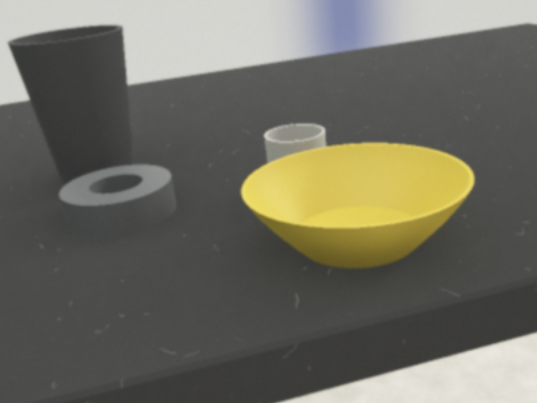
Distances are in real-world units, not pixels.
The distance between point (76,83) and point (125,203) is 9.8 cm.
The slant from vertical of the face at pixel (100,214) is 0°.
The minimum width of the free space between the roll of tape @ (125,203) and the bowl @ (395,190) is 6.4 cm.
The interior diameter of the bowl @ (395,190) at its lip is 10.7 cm.
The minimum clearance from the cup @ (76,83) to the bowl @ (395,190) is 13.5 cm.
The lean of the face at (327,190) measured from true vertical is 40°.
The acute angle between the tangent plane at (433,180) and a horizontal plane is 53°.
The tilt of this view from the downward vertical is 68°.
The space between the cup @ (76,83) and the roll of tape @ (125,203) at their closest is 2.2 cm.
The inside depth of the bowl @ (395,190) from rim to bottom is 2.8 cm.
